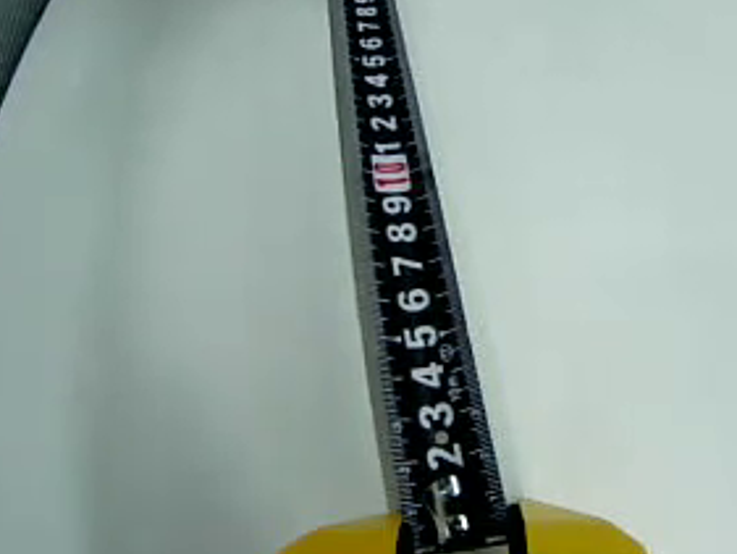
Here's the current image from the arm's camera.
distance camera the spot at (32, 508)
1) 14.6 cm 2) 6.7 cm
Answer:
1
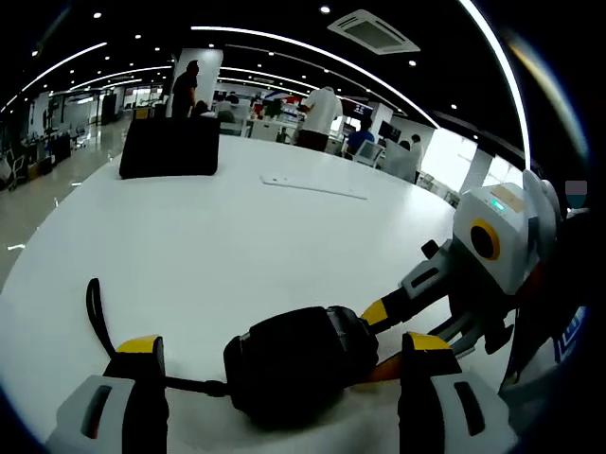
distance camera the spot at (319, 120)
1) 372.8 cm 2) 195.1 cm
Answer:
2
